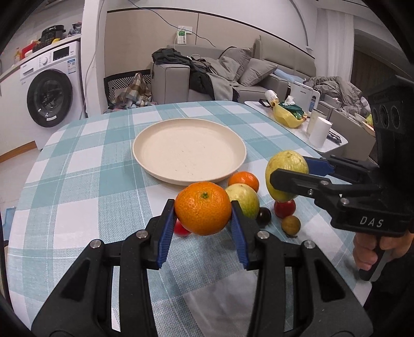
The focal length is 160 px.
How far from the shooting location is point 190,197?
4.11 inches

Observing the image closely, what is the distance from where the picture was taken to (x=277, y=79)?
1368mm

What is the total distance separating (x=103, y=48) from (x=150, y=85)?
0.696m

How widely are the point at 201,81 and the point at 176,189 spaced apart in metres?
1.071

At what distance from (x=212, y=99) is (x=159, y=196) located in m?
1.115

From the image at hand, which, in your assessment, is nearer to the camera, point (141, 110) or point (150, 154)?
point (150, 154)

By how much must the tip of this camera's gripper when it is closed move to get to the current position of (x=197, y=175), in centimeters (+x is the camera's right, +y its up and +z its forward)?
(-0.8, 1.5, 11.1)

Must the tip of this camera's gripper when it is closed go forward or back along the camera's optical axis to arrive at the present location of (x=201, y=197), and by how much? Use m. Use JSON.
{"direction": "back", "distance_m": 0.028}

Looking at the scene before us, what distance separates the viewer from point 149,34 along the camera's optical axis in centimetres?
118.7

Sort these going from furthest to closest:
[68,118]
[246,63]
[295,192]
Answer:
1. [246,63]
2. [68,118]
3. [295,192]

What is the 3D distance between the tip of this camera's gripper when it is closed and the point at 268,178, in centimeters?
6.9

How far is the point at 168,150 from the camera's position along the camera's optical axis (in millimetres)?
284

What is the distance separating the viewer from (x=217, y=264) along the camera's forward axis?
14.2cm

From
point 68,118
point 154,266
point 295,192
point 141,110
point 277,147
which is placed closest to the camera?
point 154,266

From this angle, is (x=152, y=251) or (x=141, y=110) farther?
(x=141, y=110)

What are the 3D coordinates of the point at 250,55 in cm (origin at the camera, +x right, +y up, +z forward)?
(46.8, 105.0, 126.0)

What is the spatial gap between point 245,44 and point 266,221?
7.334 feet

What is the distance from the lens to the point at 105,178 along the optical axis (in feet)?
0.722

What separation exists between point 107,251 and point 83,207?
0.157 meters

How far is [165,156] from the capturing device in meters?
0.270

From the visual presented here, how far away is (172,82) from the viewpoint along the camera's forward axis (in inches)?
39.13

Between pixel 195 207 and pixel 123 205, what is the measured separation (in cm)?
13.6

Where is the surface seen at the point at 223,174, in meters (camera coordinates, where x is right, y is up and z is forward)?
(0.034, -0.018, 0.249)

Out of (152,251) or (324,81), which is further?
(324,81)

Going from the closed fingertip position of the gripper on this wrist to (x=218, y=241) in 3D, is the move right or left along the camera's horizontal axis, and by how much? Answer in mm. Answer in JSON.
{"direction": "right", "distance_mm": 19}

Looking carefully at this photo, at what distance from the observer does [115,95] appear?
1417 mm

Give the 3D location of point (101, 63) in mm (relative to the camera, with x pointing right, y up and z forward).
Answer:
(-893, 875, 989)
